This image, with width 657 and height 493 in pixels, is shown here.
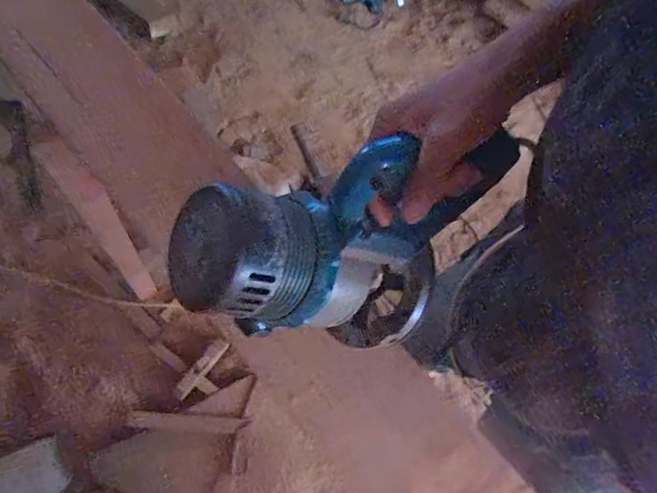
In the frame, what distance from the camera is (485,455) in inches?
21.33

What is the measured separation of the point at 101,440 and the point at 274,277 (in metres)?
0.956

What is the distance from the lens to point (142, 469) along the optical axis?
1078 mm

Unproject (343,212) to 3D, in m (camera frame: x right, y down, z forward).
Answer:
(0.012, -0.027, 0.386)

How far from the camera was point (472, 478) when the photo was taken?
0.533 meters

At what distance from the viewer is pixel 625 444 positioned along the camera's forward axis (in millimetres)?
363

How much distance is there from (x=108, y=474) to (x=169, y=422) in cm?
15.8

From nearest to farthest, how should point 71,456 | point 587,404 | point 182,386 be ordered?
point 587,404, point 71,456, point 182,386

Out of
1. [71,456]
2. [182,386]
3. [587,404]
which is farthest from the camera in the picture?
[182,386]

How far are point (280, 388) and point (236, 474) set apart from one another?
0.704 feet

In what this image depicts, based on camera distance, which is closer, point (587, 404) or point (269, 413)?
point (587, 404)

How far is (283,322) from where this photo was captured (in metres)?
0.408

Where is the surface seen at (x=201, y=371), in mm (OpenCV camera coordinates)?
(-314, 309, 1208)

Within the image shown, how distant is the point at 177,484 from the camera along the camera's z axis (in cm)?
108.1

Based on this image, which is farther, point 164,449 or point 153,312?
point 153,312

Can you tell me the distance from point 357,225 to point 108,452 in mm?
972

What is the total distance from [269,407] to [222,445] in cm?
13.6

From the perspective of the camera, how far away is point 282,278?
368mm

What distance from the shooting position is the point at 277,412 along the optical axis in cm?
118.2

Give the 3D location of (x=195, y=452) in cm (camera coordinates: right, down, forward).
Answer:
(-30.4, 47.1, 111.5)

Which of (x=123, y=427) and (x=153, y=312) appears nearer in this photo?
(x=123, y=427)

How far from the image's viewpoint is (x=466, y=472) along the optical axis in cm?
53.6

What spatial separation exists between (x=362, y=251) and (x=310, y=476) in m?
0.917
